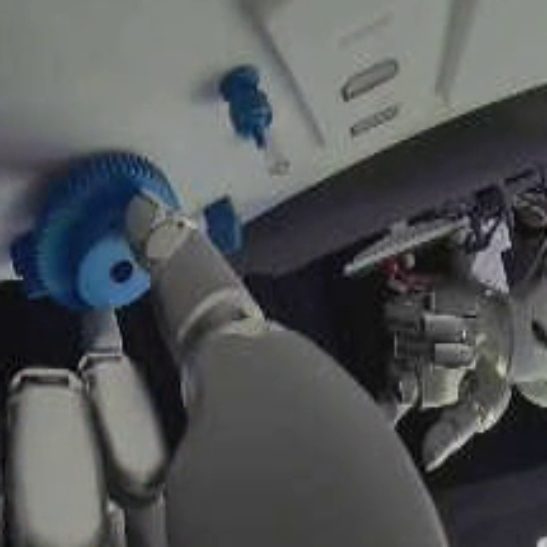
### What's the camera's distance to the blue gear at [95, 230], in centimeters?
11 centimeters

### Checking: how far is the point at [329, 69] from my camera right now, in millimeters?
116 millimeters

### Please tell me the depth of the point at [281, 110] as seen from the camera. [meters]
0.14 meters

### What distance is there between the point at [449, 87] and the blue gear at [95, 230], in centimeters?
17 centimeters

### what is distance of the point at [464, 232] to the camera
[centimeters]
149 centimeters

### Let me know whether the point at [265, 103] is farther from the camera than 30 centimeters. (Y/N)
N

